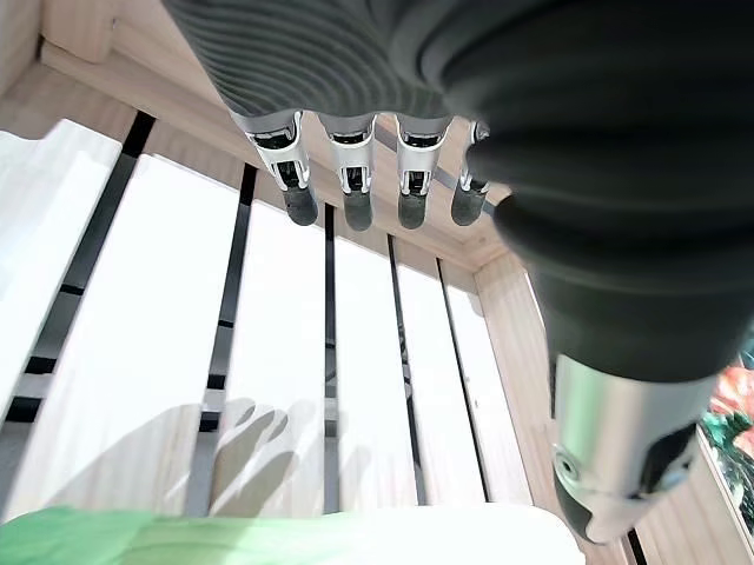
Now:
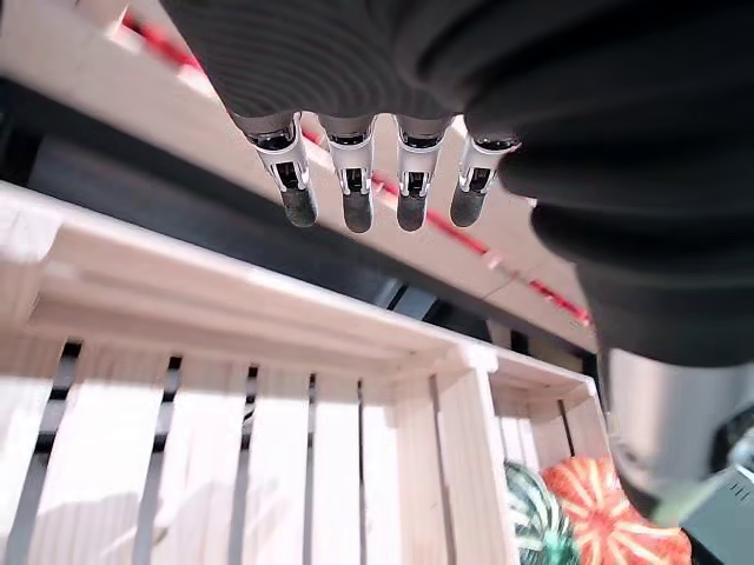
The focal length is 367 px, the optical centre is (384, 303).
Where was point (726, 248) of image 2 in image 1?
on the gripper
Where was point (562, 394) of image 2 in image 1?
hidden
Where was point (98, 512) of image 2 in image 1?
[172, 320]
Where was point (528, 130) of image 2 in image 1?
on the gripper
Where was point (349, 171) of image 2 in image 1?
on the gripper
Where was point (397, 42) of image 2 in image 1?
on the gripper
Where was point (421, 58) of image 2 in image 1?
on the gripper
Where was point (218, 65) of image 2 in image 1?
on the gripper
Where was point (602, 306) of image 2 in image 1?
on the gripper
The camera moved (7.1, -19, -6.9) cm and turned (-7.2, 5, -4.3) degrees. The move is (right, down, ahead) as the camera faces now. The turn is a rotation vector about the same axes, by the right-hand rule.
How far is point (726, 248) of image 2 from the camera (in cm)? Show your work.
Same point in image 1: it moves with the camera, so can't triangulate
Depth by eye ≈ 7.0 cm
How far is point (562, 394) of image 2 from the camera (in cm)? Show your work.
Same point in image 1: hidden, so can't triangulate
Depth by eye ≈ 79.3 cm
